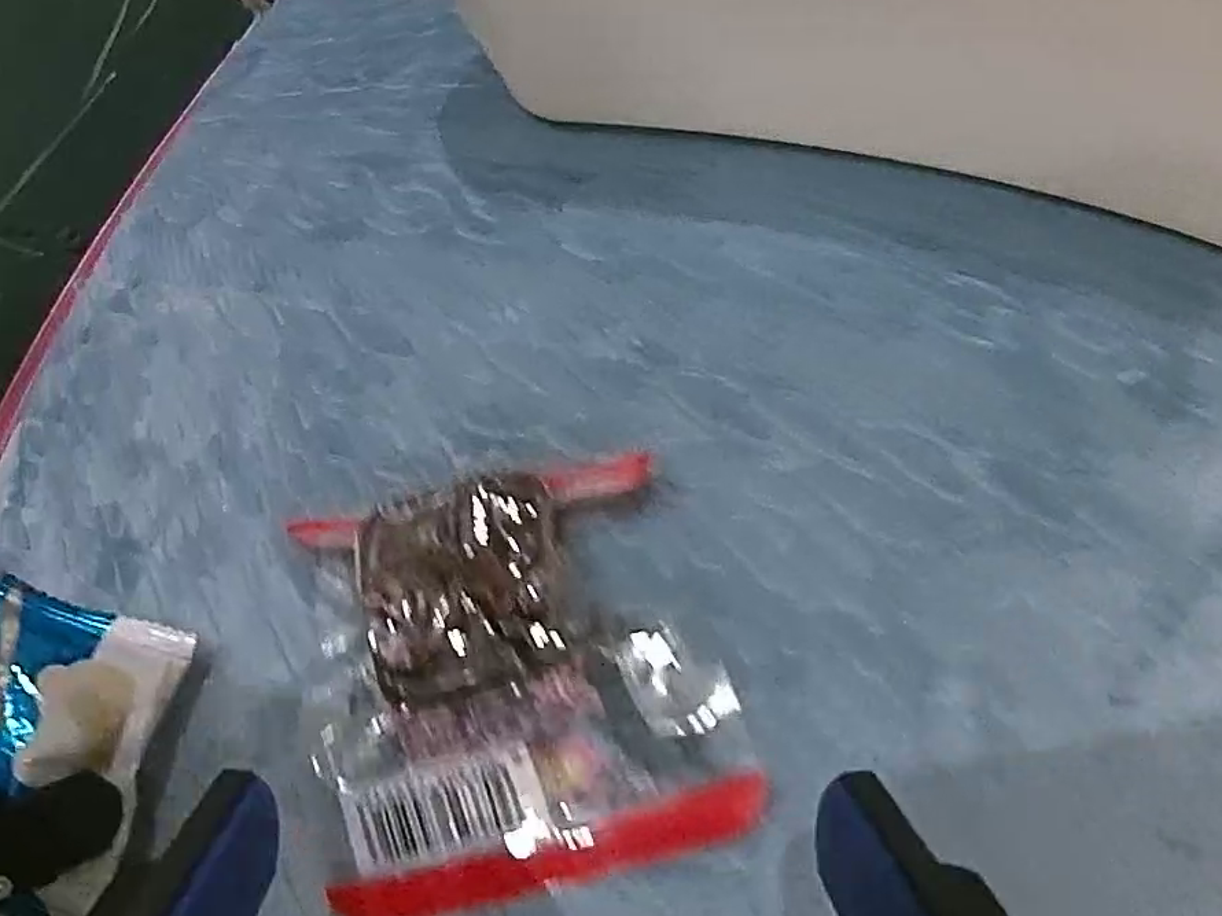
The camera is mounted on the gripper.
Looking at this image, is the dark snack @ <463, 571> too wide for a gripper whose fingers open to 2.7 centimeters? (yes/no)
Answer:
yes
Which horizontal direction in the frame leads the dark snack @ <463, 571> to the white bin @ <1127, 63>?
Answer:
right
What vertical direction in the picture is the dark snack @ <463, 571> from the white bin @ <1127, 63>, up or down?
Answer:
down
